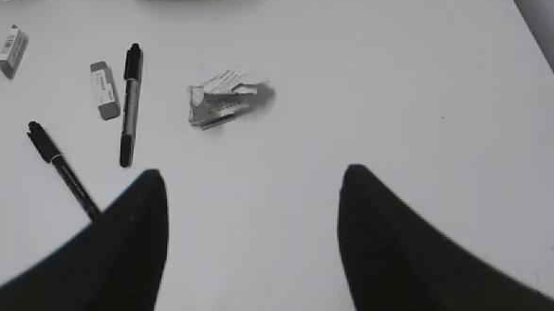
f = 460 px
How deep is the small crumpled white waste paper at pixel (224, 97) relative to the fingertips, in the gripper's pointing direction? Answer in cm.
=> 27.7 cm
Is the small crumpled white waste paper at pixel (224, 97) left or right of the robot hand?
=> left
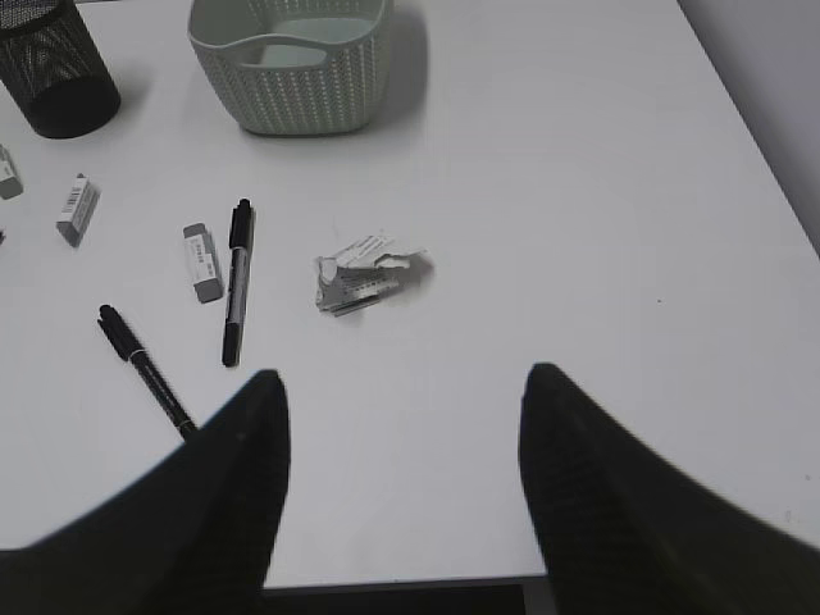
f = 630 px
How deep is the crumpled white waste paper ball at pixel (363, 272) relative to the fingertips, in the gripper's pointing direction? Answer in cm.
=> 27.6 cm
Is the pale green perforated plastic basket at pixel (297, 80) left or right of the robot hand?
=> left
